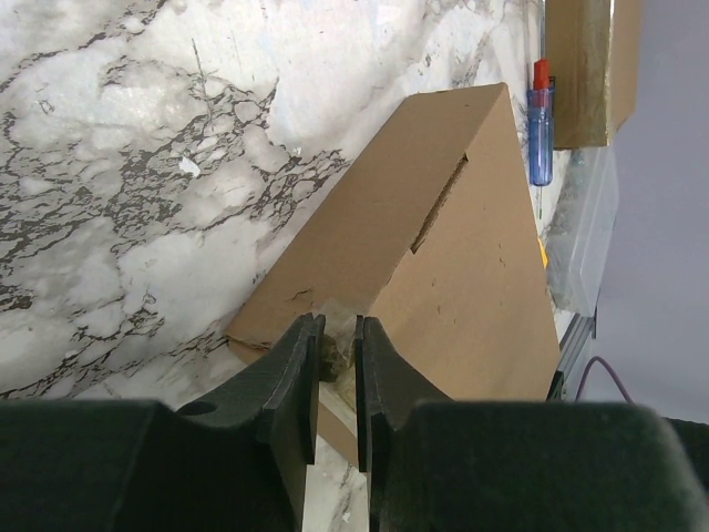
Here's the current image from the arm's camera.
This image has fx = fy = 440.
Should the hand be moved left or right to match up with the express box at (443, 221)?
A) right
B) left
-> A) right
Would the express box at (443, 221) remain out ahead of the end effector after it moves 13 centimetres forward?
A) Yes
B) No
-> B) No
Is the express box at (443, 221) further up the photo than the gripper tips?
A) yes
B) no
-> A) yes
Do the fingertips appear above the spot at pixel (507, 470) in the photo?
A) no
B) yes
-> B) yes
